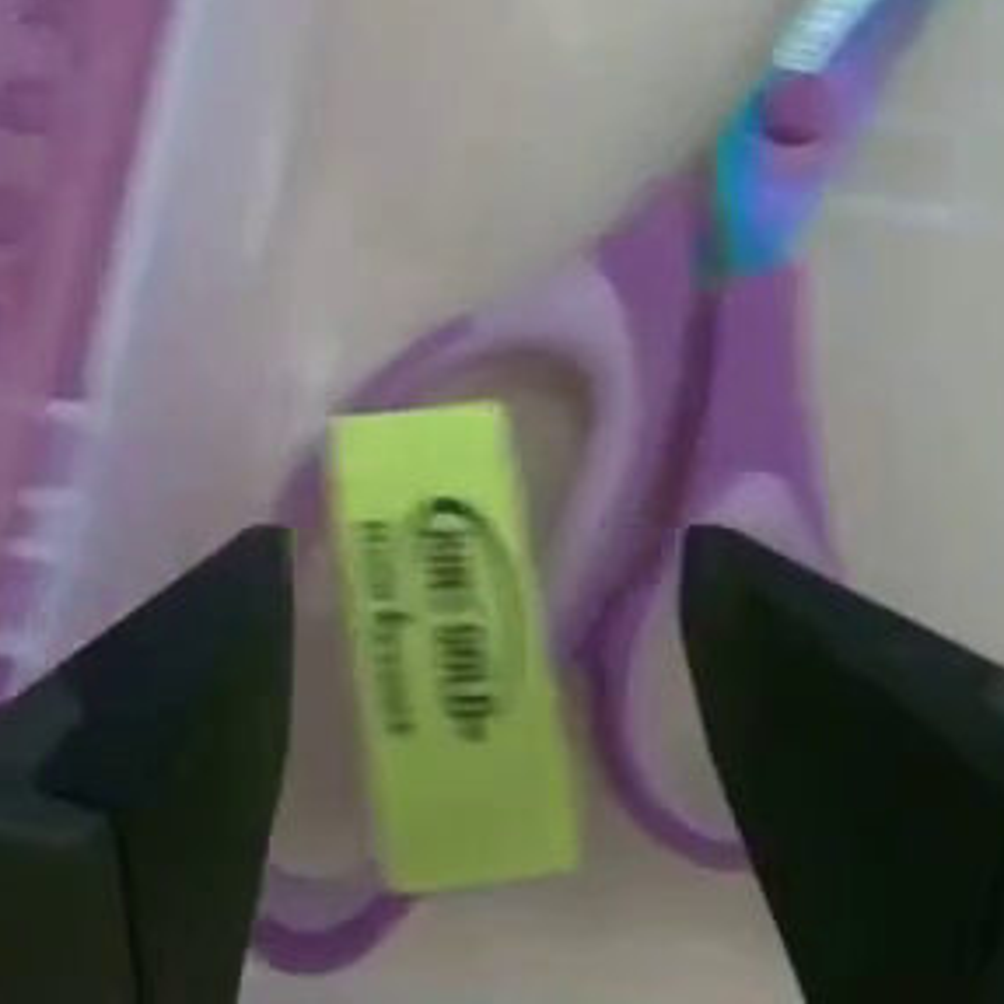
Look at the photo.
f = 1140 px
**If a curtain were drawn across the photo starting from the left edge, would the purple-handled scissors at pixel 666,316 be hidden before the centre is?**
no

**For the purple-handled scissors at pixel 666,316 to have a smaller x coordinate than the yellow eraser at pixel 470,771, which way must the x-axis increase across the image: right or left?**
left

